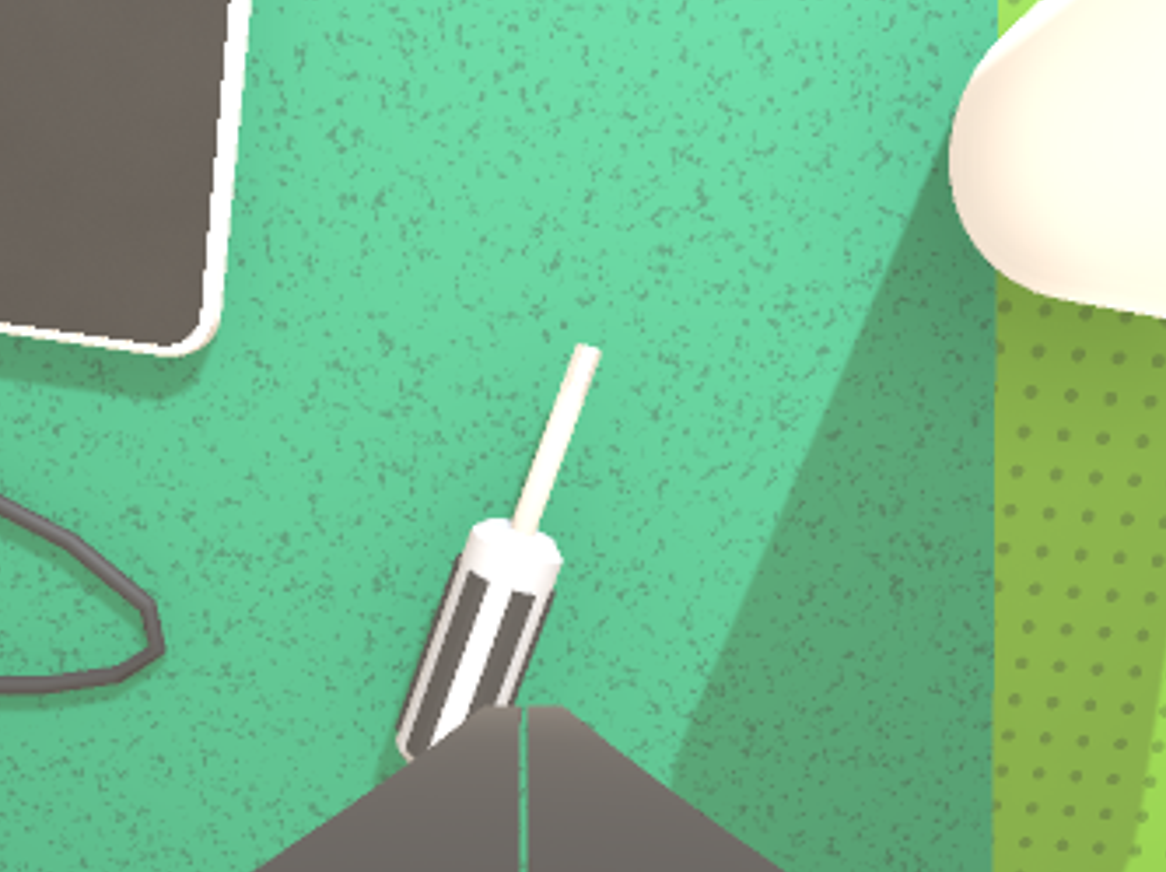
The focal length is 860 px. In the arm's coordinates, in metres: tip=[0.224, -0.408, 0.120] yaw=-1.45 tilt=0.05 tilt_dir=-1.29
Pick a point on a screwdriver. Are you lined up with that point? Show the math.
Screwdriver: pixel (495, 597)
Spot straight below the gripper: (511, 608)
Offset right in the picture ≈ -0.003 m
Offset up in the picture ≈ 0.002 m
Picture right, in the arm's axes = (cos(yaw), sin(yaw)) = (cos(-1.45), sin(-1.45)) = (0.121, -0.993)
Picture up, in the arm's axes = (-sin(yaw), cos(yaw)) = (0.993, 0.121)
Move = offset right × picture right + offset up × picture up = -0.003 × (0.121, -0.993) + 0.002 × (0.993, 0.121) = (0.002, 0.003) m
New position = tip + move = (0.224, -0.408) + (0.002, 0.003) = (0.226, -0.405) m
Distance to move = √(0.002² + 0.003²) = 0.004 m
Lined up (within 0.02 m)? 0.004 < 0.02, so yes
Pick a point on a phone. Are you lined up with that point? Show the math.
Phone: pixel (64, 57)
Spot straight below the gripper: (511, 608)
Offset right in the picture ≈ -0.088 m
Offset up in the picture ≈ 0.109 m
Picture right, in the arm's axes = (cos(yaw), sin(yaw)) = (cos(-1.45), sin(-1.45)) = (0.121, -0.993)
Picture up, in the arm's axes = (-sin(yaw), cos(yaw)) = (0.993, 0.121)
Move = offset right × picture right + offset up × picture up = -0.088 × (0.121, -0.993) + 0.109 × (0.993, 0.121) = (0.098, 0.101) m
New position = tip + move = (0.224, -0.408) + (0.098, 0.101) = (0.322, -0.307) m
Distance to move = √(0.098² + 0.101²) = 0.141 m
Lined up (within 0.02 m)? 0.141 ≥ 0.02, so no
